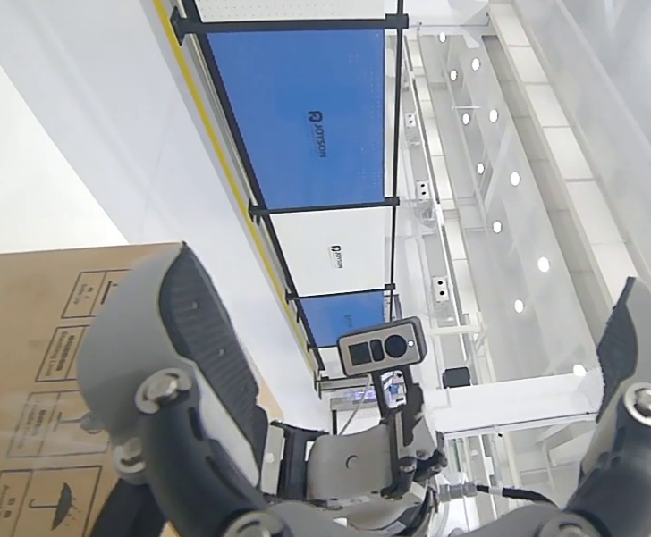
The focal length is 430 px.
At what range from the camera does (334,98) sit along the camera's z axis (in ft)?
8.59

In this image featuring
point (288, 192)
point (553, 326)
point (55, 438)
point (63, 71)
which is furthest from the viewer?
point (553, 326)

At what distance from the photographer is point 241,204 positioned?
10.538 ft

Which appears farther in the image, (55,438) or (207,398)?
(55,438)

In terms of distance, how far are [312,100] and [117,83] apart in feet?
3.90

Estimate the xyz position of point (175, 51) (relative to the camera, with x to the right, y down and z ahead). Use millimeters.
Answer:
(-739, -1077, 2235)

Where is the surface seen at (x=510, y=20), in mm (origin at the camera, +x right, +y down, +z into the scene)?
(3337, -4607, 7242)

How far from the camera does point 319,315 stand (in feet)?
16.05

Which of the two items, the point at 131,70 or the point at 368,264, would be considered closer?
the point at 131,70

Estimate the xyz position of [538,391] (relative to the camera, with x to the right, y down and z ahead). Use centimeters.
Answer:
(306.9, 181.3, 577.1)

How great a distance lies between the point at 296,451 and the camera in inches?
10.77

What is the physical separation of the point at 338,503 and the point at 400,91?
264.7cm

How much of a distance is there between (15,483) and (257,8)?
2.44 metres

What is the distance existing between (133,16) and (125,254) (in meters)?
1.96

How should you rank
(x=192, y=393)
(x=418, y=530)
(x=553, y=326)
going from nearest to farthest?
(x=192, y=393) → (x=418, y=530) → (x=553, y=326)

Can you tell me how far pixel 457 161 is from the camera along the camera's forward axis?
856.7 cm

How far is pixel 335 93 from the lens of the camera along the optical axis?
2587 mm

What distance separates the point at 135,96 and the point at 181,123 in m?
0.43

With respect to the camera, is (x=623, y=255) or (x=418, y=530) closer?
(x=418, y=530)

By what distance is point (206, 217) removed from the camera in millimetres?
2519

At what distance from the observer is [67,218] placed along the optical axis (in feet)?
1.47

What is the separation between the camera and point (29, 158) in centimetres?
40.7

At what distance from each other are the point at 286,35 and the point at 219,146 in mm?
823
